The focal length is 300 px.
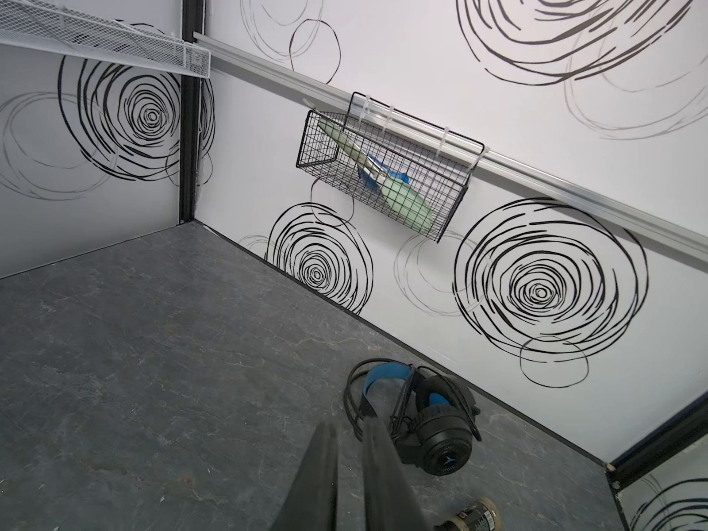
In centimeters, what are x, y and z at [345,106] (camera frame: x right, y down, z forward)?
(-1.8, -29.1, 57.9)

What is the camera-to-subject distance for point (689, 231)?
1.497 ft

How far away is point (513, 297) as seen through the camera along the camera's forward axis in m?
0.612

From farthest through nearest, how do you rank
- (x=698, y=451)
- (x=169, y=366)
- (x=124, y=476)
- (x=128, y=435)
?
(x=698, y=451) > (x=169, y=366) > (x=128, y=435) > (x=124, y=476)

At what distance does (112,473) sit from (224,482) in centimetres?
12.8

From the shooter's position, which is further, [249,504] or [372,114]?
[372,114]

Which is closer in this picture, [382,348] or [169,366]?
[169,366]

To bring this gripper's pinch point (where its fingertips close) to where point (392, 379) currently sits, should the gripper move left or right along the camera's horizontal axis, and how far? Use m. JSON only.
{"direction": "right", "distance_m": 0.081}

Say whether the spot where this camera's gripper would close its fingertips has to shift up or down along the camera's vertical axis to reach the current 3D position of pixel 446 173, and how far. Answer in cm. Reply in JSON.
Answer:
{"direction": "up", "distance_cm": 20.8}

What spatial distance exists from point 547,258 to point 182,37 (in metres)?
0.893

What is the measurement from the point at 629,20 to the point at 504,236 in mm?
324

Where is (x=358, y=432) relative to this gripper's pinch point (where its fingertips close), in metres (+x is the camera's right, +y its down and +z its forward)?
(0.010, 0.202, 0.385)

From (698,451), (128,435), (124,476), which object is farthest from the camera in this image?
(698,451)

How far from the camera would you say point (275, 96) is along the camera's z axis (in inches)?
26.52

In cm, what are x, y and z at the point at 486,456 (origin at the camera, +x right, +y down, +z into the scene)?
(23.7, 31.9, 53.7)

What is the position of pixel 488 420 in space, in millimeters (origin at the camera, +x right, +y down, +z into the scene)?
(271, 292, 606)

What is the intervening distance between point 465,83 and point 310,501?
23.74 inches

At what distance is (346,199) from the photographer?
2.287 ft

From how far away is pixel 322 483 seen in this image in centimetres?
6.6

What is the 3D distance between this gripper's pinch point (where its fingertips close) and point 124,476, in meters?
0.417

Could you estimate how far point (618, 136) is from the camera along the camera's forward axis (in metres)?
0.462

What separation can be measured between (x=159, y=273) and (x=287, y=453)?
448 millimetres

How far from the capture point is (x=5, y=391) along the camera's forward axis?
377mm

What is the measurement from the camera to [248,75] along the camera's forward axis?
2.243 ft

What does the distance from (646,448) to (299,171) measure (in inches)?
35.10

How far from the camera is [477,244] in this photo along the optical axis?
23.90 inches

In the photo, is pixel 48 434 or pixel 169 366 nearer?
pixel 48 434
